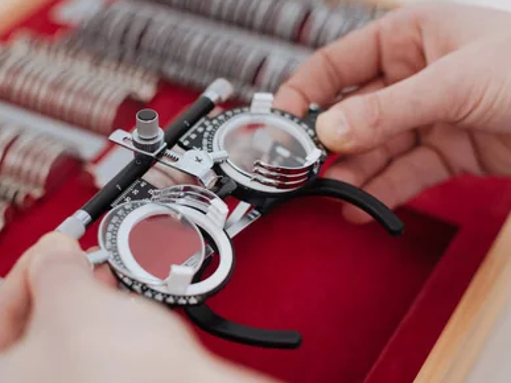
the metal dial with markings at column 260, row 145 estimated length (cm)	6
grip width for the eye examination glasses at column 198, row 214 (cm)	11
